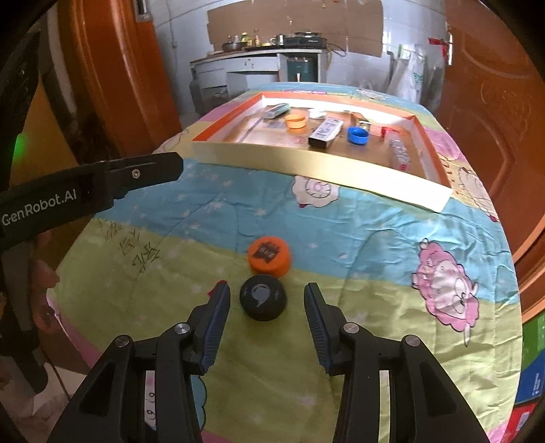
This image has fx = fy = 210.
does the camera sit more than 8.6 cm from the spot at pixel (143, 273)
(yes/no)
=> yes
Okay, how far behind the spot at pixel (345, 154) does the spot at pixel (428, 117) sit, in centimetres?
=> 12.9 cm
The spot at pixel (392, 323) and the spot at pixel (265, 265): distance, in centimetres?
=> 9.5 cm
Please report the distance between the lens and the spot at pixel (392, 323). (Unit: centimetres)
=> 11.1 cm
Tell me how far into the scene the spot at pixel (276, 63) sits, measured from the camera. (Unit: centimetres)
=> 127.5 cm
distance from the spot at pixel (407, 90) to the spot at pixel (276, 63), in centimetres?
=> 101.1 cm
